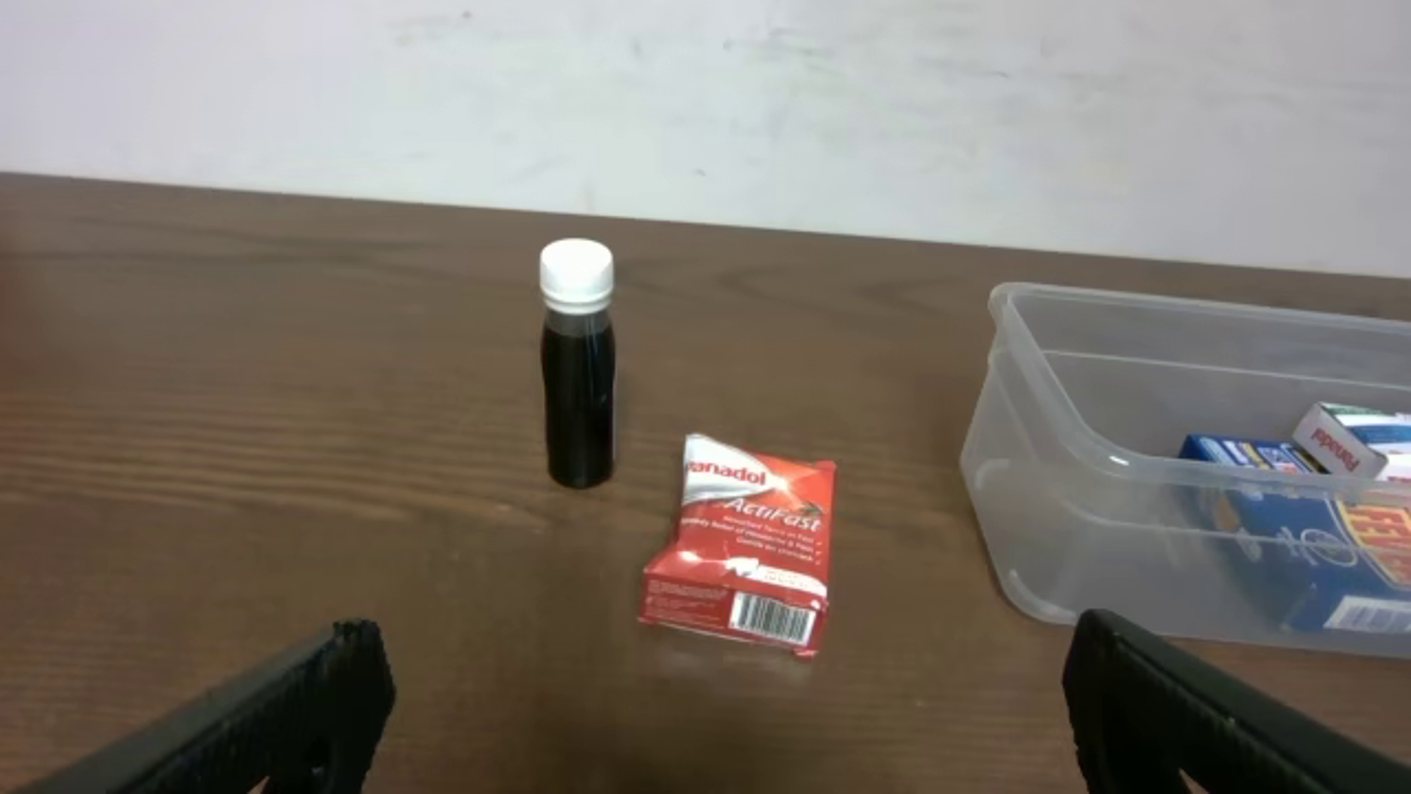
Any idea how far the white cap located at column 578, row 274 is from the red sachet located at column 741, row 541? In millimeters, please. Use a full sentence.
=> distance from the white cap located at column 578, row 274 to the red sachet located at column 741, row 541 is roughly 122 mm
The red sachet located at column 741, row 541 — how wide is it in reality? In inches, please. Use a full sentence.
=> The real width of the red sachet located at column 741, row 541 is roughly 2.4 in.
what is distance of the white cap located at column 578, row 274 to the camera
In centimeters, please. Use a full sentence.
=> Measured from the camera, the white cap located at column 578, row 274 is 28.3 cm away.
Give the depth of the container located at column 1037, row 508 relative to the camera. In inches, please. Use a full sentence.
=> The z-distance from the camera to the container located at column 1037, row 508 is 11.2 in.
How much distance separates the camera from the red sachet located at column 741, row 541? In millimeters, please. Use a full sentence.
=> Looking through the camera, the red sachet located at column 741, row 541 is about 276 mm away.
